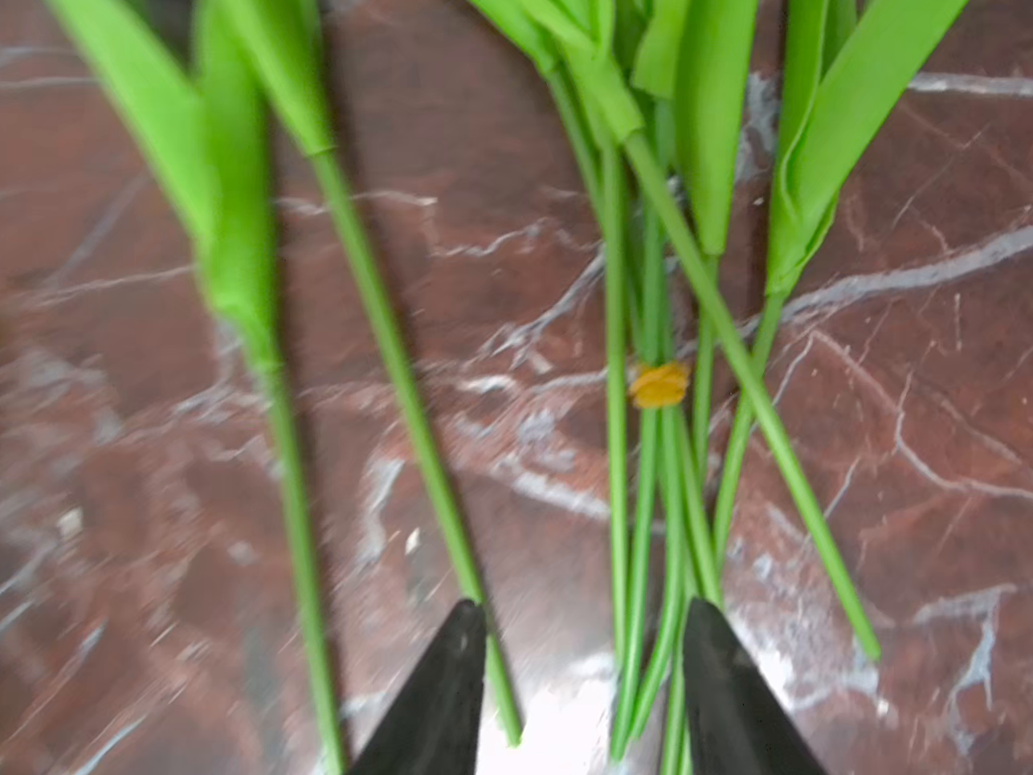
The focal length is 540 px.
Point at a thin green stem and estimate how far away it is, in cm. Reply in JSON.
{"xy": [637, 149], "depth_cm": 12.6}
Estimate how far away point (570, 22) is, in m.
0.116
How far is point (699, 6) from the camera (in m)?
0.126
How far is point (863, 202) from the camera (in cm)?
15.2
